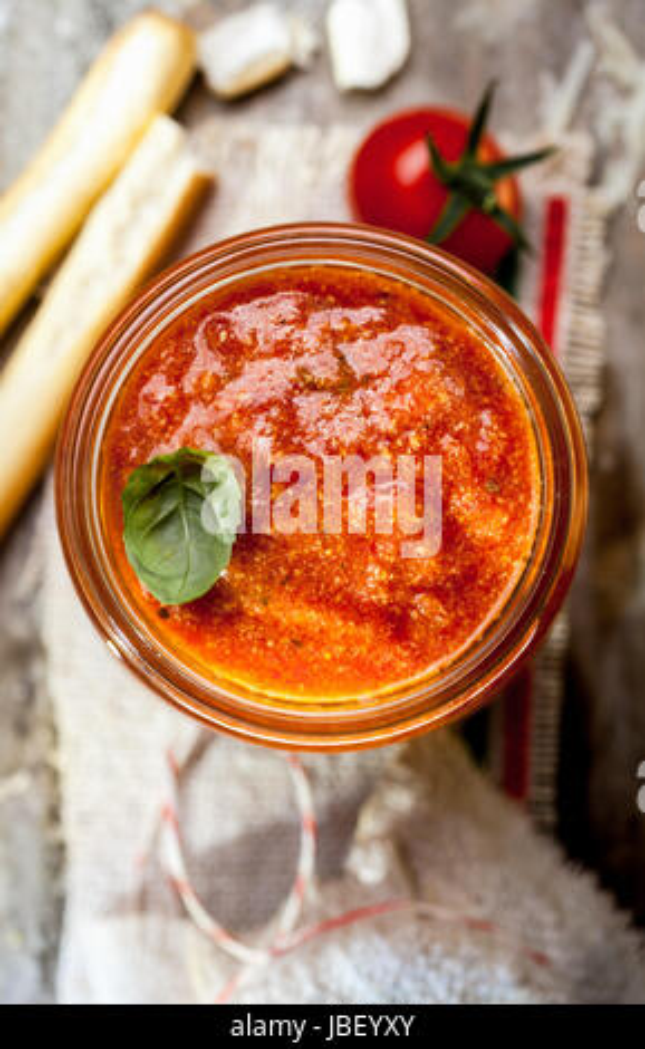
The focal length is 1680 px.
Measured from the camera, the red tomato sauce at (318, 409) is 27.7cm away.
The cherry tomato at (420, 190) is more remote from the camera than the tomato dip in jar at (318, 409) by 6.9cm.
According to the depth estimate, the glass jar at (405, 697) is 28.5cm from the camera.
